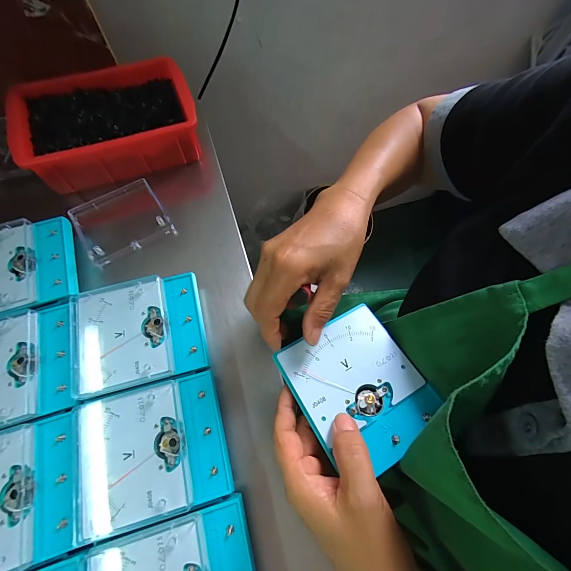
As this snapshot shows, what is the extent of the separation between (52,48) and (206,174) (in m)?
0.212

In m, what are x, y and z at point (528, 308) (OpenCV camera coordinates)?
(0.139, 0.013, 0.168)

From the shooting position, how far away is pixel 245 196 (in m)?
0.887

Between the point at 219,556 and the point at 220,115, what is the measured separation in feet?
2.433

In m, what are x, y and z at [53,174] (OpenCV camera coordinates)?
(-0.272, -0.130, 0.345)

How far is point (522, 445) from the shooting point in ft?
0.541

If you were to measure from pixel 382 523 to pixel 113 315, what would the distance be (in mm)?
271

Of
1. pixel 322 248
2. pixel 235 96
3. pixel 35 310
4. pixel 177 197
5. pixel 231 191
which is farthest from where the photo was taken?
pixel 231 191

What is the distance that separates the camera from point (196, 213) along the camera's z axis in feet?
1.259

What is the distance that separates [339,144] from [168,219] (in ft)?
2.105

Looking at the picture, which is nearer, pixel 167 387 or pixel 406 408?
pixel 406 408

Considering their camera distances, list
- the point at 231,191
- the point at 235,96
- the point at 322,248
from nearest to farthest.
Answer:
the point at 322,248, the point at 235,96, the point at 231,191

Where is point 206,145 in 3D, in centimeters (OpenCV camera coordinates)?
(-10.9, -19.3, 40.5)

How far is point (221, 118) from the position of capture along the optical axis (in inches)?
26.54

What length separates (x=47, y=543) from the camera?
216 mm

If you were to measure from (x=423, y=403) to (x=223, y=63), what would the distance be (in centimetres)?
62.8

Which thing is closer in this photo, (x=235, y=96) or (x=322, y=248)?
(x=322, y=248)

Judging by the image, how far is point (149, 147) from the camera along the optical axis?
1.168 feet

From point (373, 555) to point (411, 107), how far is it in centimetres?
39.2

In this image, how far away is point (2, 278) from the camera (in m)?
0.292

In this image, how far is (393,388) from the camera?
23.3cm

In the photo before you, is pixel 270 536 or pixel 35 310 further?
pixel 35 310

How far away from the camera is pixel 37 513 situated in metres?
0.224
